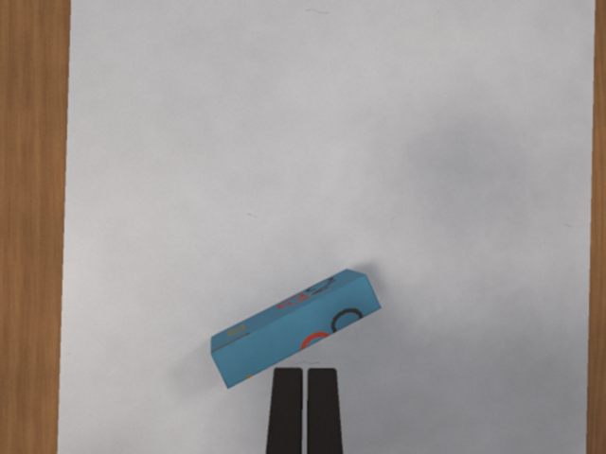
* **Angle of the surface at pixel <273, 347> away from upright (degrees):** 90 degrees
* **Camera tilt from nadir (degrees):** 11 degrees
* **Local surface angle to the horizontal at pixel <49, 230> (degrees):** 0 degrees
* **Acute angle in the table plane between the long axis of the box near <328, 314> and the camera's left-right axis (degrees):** 25 degrees
